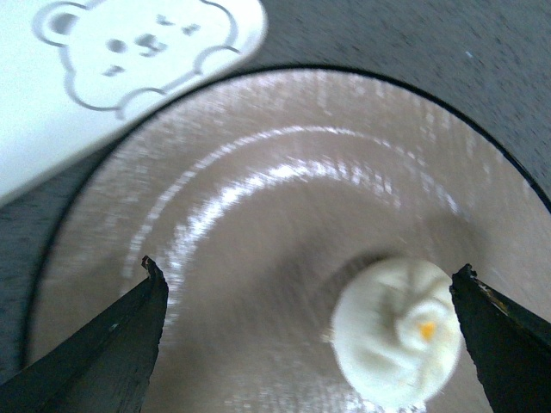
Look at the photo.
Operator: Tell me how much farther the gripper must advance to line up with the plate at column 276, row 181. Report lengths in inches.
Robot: roughly 2.9 inches
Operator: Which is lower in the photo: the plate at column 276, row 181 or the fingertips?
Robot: the fingertips
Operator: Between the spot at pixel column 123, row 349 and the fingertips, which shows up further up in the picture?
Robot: the fingertips
